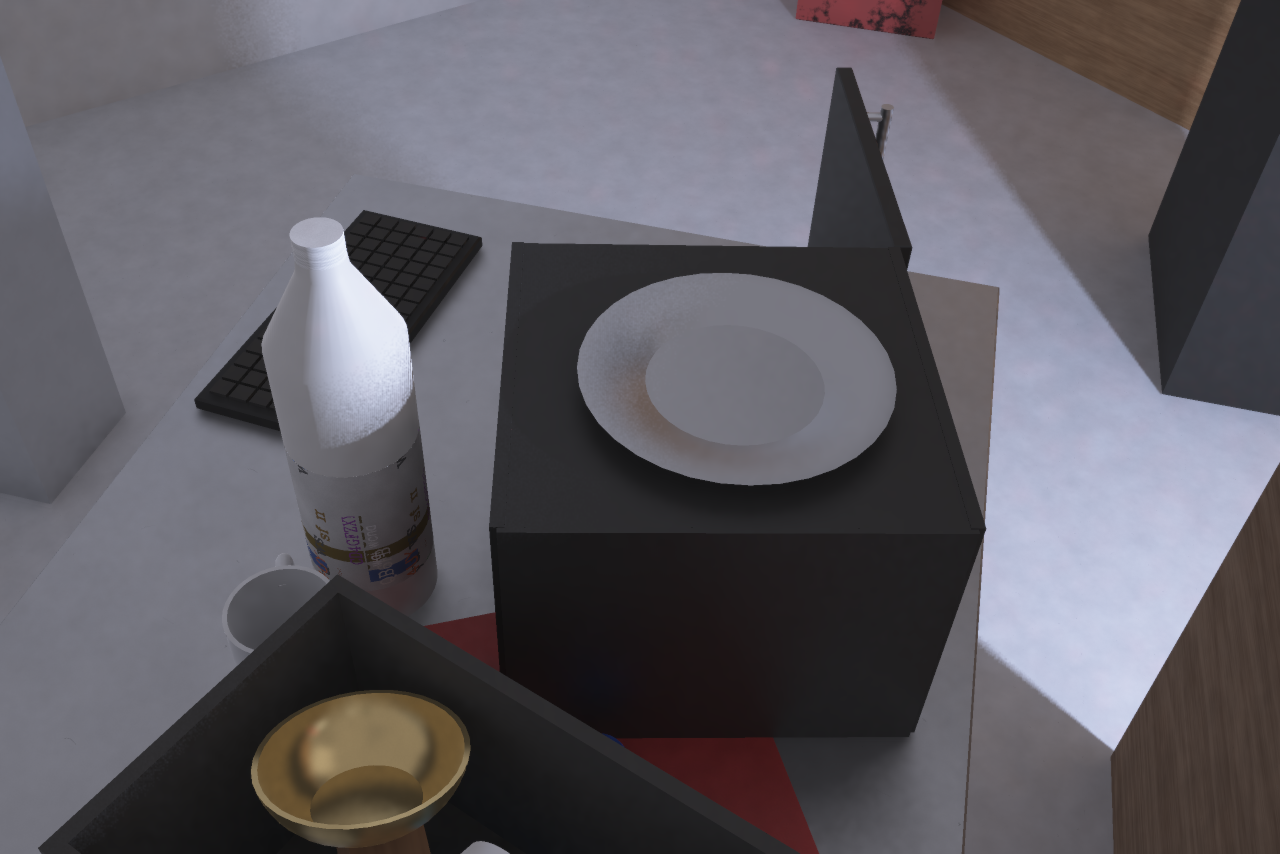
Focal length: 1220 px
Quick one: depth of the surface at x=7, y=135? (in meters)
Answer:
1.67 m
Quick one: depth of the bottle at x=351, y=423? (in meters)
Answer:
0.74 m
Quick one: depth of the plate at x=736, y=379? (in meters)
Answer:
0.76 m
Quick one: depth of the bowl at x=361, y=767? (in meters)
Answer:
0.66 m
